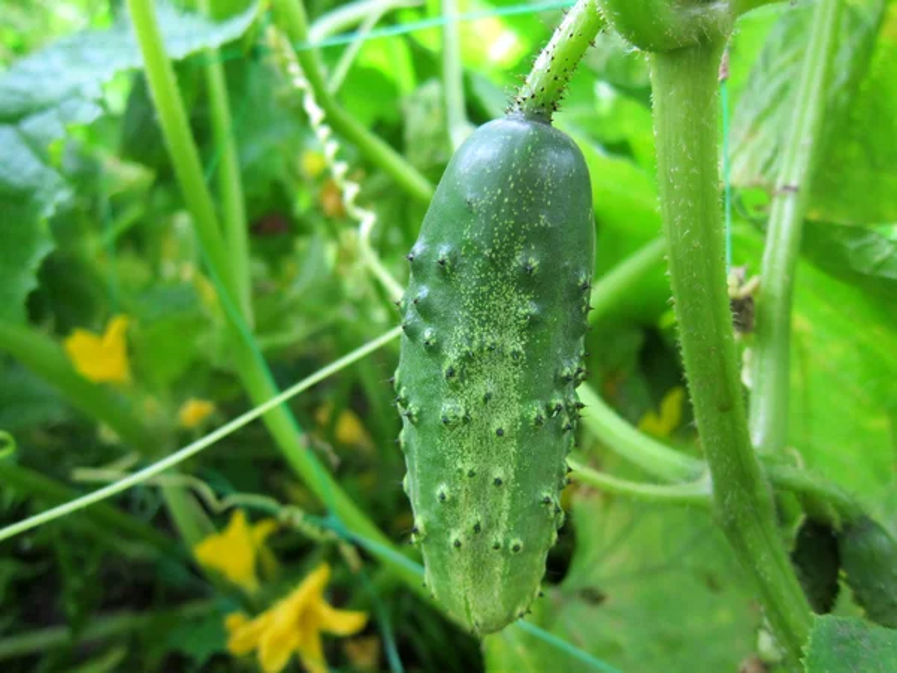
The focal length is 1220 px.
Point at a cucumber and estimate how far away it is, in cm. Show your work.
Pixel: (494, 367)
Edges: (476, 631), (516, 115)
Size in the image = √((516 - 476)² + (631 - 115)²) = 518 px
Physical size ≈ 10.0 cm
Depth = focal length · physical size / size in the image = 1220 · 10.0 / 518 = 23.6 cm
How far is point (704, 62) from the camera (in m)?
0.224
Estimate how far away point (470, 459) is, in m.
0.239
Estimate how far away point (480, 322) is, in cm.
23.4
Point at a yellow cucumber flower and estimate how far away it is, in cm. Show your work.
Pixel: (236, 549)
Edges: (216, 570), (272, 519)
Size in the image = √((272 - 216)² + (570 - 519)²) = 76 px
Physical size ≈ 2.6 cm
Depth = focal length · physical size / size in the image = 1220 · 2.6 / 76 = 41.7 cm
